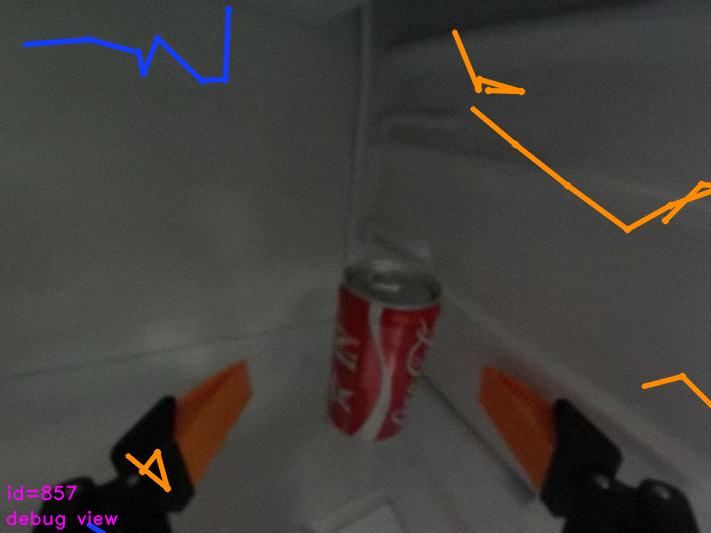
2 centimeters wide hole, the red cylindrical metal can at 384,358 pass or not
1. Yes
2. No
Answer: 2
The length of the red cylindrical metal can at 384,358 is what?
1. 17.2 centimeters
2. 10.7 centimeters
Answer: 2
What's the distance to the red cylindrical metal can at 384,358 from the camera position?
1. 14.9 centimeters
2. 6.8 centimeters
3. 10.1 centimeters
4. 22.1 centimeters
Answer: 1
